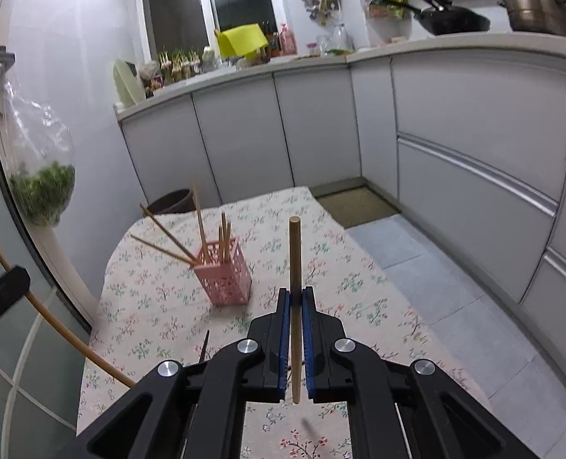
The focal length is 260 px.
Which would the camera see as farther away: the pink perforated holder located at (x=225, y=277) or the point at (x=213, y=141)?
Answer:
The point at (x=213, y=141), it's more distant.
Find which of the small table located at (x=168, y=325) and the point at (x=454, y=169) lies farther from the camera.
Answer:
The point at (x=454, y=169) is deeper.
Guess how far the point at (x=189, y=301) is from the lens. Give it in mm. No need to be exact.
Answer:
Around 469mm.
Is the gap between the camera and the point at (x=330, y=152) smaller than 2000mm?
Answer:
Yes.
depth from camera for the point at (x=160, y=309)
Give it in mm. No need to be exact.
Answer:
Approximately 462mm.
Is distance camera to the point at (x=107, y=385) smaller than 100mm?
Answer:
No.
